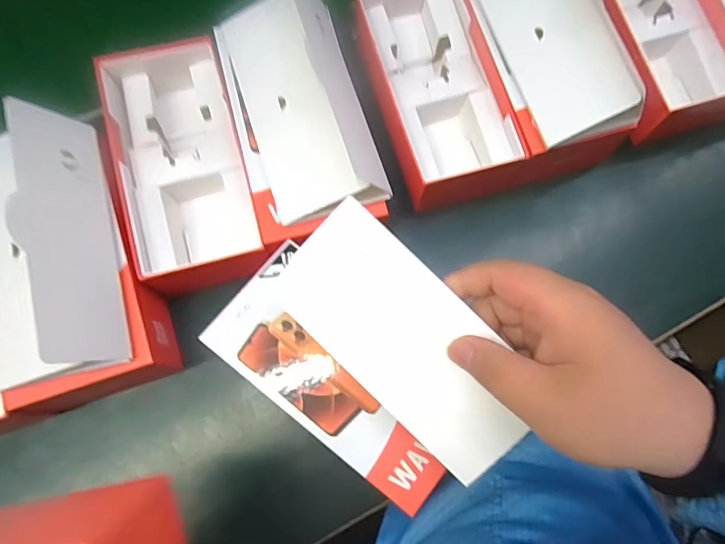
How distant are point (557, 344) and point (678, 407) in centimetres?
6.1

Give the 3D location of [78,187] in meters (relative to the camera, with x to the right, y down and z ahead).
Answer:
(-0.185, -0.054, 0.325)

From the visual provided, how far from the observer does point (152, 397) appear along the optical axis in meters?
0.365

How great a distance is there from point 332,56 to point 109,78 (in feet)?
0.572

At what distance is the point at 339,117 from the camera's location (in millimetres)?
338

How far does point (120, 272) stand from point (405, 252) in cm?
19.6

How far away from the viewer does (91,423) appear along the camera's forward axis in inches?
14.23

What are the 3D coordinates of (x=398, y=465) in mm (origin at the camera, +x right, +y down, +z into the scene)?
(24, 124, 288)

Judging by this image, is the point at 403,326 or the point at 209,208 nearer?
the point at 403,326

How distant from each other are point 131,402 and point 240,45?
28.1 centimetres

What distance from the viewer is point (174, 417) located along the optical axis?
0.363m

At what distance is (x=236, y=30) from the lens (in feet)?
1.207

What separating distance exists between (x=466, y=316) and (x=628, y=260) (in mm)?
218

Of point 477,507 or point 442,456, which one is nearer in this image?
point 442,456

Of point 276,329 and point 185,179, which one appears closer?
point 276,329

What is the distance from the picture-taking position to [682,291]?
0.389m

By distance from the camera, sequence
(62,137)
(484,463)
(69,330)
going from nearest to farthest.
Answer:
(484,463)
(69,330)
(62,137)

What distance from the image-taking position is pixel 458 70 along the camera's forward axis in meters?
0.396

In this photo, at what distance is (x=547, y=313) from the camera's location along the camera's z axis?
0.728 feet

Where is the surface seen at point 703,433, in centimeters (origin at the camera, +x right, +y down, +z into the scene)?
(15.7, 7.4, 19.6)

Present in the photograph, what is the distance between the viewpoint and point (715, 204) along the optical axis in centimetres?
39.4

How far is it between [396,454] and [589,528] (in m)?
0.163

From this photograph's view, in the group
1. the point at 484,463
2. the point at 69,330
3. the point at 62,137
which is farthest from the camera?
the point at 62,137
